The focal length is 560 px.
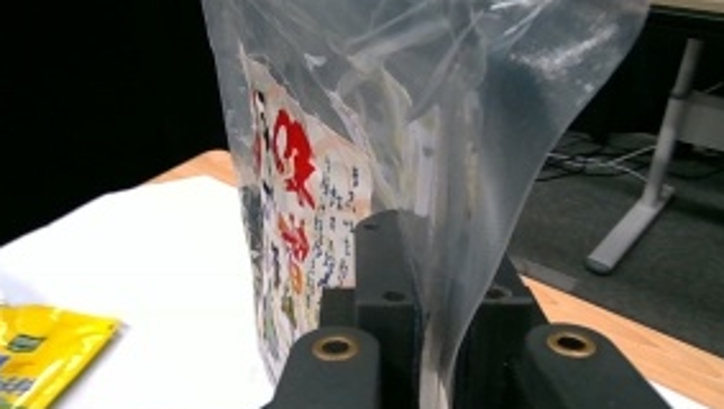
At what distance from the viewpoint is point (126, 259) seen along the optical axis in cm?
59.6

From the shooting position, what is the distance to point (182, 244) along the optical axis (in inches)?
24.15

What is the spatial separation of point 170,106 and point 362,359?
1.591 meters

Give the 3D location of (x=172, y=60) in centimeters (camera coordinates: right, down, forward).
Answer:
(-51.2, -39.1, 151.6)

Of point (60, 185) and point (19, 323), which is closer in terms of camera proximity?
point (19, 323)

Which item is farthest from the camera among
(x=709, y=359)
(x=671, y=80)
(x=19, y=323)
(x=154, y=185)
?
(x=671, y=80)

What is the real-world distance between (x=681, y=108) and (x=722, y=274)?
47.3cm

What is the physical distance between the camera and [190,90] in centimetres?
158.1

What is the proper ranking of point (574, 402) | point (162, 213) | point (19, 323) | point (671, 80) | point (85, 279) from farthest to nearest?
point (671, 80) → point (162, 213) → point (85, 279) → point (19, 323) → point (574, 402)

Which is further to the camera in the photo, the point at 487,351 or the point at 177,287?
the point at 177,287

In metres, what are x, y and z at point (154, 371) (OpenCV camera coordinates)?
(-0.175, 0.141, 0.467)

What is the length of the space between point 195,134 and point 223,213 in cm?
104.8

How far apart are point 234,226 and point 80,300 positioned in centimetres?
17.3

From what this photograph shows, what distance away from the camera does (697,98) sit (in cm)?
153.0

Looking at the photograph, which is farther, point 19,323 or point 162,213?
point 162,213

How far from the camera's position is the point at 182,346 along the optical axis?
0.489m

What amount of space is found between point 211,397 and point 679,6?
3.442ft

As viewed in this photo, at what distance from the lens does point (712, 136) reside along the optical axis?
1548mm

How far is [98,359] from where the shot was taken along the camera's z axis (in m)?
0.481

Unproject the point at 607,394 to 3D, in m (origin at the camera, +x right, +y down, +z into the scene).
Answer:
(0.027, 0.021, 0.061)

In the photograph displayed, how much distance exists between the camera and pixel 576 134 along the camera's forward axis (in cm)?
218.8

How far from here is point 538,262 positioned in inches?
62.23

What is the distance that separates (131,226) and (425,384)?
2.060 feet
